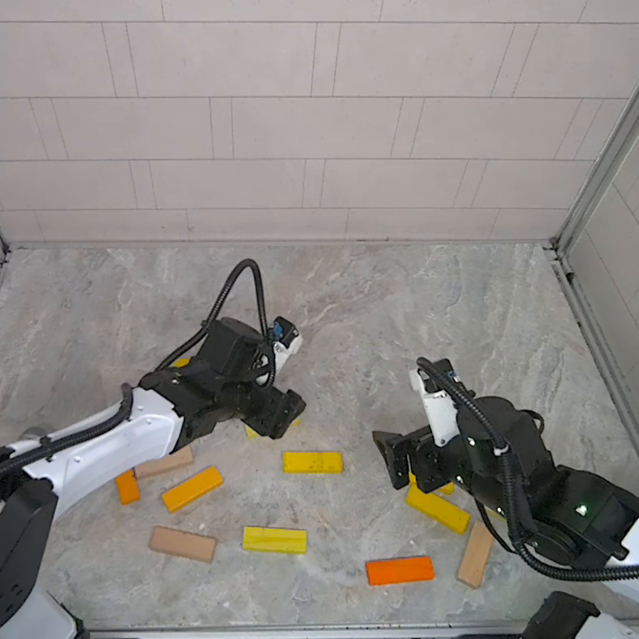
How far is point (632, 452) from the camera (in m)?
0.942
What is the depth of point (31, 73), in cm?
97.6
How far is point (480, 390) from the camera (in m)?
1.017
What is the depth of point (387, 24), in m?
0.919
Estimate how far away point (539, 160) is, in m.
1.121
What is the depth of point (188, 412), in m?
0.619
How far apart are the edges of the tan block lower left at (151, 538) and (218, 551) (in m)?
0.098
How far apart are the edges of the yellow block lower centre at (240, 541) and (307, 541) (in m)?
0.096
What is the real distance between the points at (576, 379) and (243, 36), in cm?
79.8
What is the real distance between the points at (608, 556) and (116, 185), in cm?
96.8
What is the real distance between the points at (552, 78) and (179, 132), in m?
0.637
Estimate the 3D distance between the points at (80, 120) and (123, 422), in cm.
66.4
